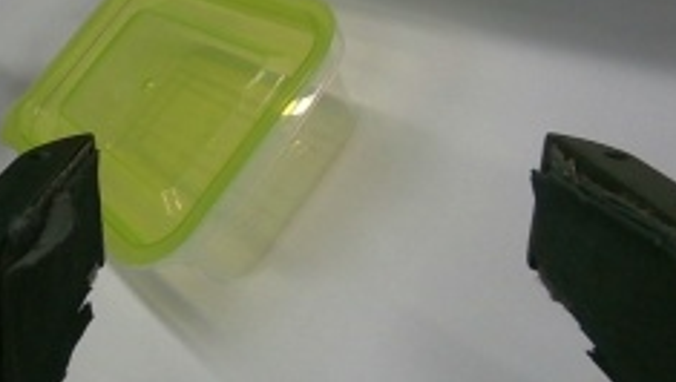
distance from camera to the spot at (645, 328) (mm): 79
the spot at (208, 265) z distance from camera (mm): 245
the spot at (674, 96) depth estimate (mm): 196
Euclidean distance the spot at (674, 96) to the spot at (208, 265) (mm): 169
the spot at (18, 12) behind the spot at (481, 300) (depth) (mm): 246
